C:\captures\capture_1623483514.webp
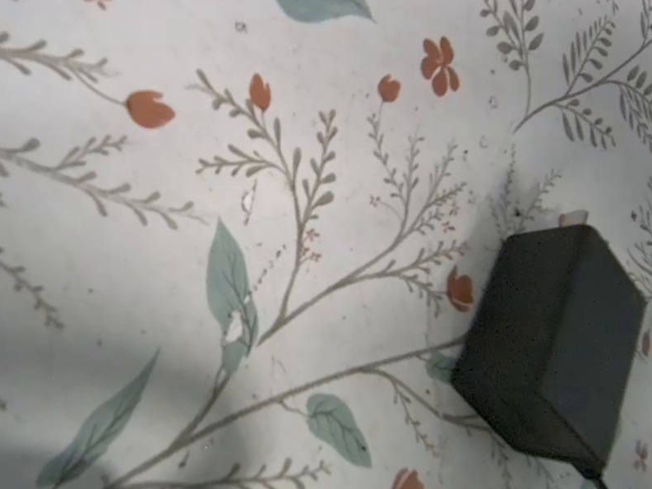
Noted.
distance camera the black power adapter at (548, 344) 133mm.
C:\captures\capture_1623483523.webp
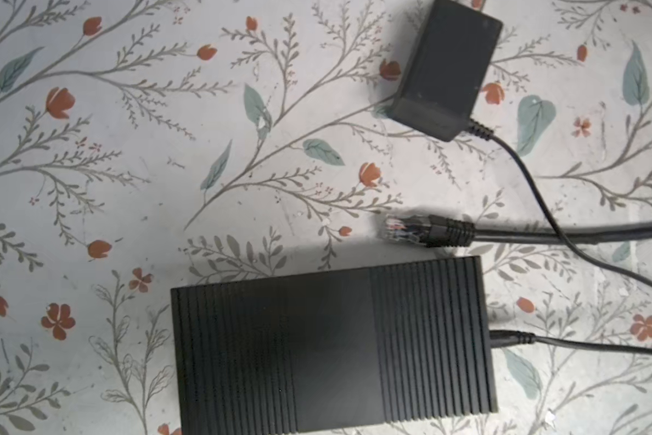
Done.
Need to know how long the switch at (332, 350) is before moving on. 142mm.
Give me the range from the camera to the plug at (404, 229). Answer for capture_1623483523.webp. 182mm.
